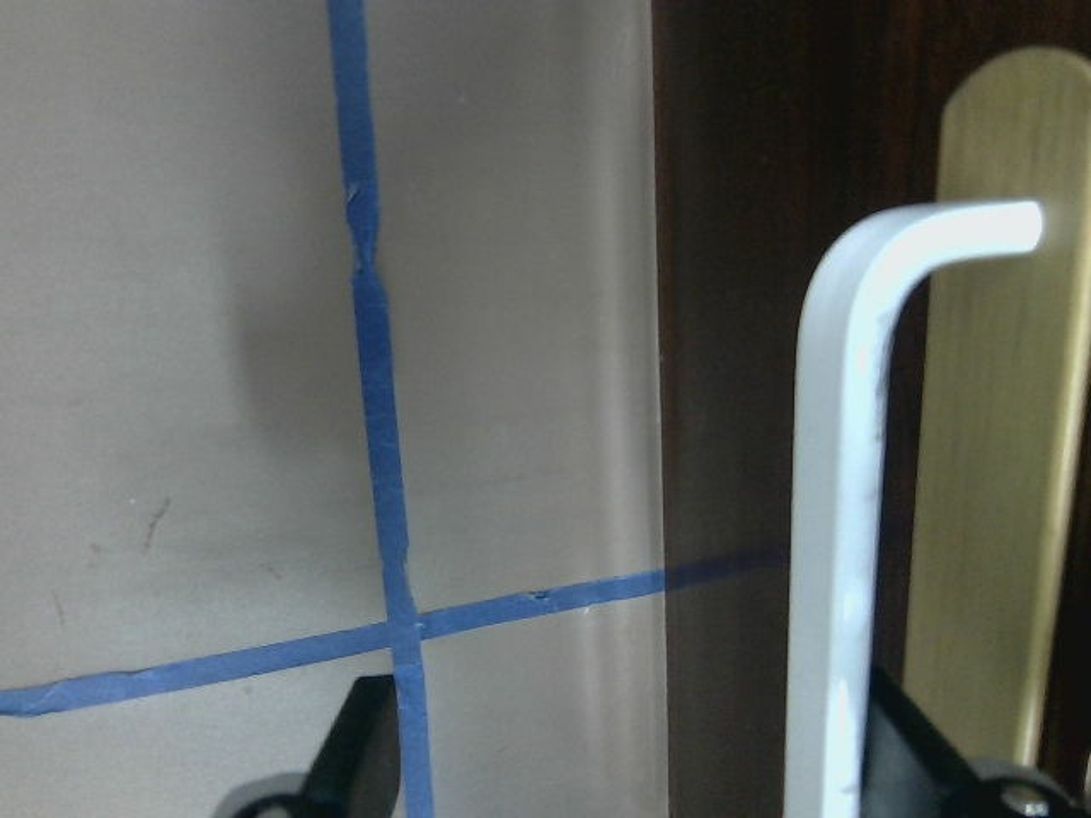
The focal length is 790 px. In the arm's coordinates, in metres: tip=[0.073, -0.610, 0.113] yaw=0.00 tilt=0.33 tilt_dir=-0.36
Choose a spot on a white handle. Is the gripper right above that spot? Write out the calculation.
White handle: at (839, 513)
Spot straight below the gripper: (481, 506)
Error right in the picture ≈ 0.031 m
Error up in the picture ≈ 0.045 m
Picture right, in the arm's axes = (cos(yaw), sin(yaw)) = (cos(0.00), sin(0.00)) = (1.000, 0.000)
Picture up, in the arm's axes = (-sin(yaw), cos(yaw)) = (0.000, 1.000)
Move = error right * picture right + error up * picture up = 0.031 * (1.000, 0.000) + 0.045 * (0.000, 1.000) = (0.031, 0.045) m
New position = tip + move = (0.073, -0.610) + (0.031, 0.045) = (0.104, -0.565) m
Distance to move = sqrt(0.031^2 + 0.045^2) = 0.055 m
Lined up (within 0.02 m)? 0.055 >= 0.02, so no
